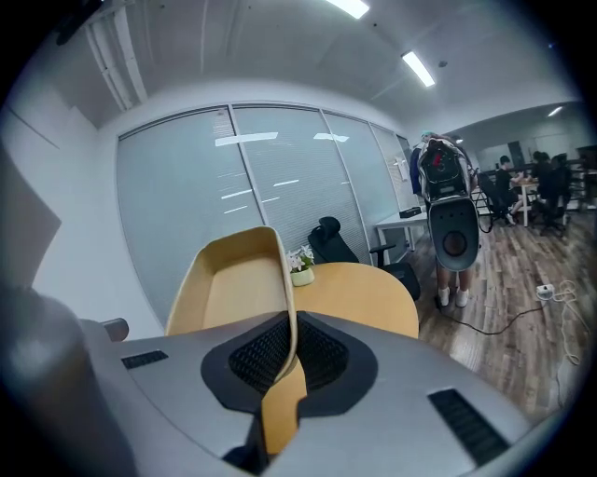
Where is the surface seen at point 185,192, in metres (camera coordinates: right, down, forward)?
(-0.807, -0.353, 0.824)

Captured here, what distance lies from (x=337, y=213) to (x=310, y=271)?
0.844 metres

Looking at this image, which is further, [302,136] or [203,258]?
[302,136]

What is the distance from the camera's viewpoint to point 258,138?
1047 millimetres

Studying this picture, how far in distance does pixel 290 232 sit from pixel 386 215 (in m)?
1.477

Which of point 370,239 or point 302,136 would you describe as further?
point 370,239

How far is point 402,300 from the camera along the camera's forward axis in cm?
36.2

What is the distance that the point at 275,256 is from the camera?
0.170m

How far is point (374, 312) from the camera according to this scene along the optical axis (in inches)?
14.52

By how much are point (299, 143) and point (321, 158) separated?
0.270 m

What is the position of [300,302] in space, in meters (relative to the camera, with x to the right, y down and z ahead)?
(0.013, 0.262, 0.578)

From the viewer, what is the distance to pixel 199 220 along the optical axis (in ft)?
2.861

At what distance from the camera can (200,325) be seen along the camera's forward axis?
0.412 feet

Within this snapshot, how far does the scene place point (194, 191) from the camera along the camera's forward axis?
2.800 feet

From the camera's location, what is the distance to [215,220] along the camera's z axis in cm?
92.0

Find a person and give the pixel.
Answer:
(462,280)

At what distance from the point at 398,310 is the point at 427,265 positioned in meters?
1.920

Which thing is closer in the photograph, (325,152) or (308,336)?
(308,336)
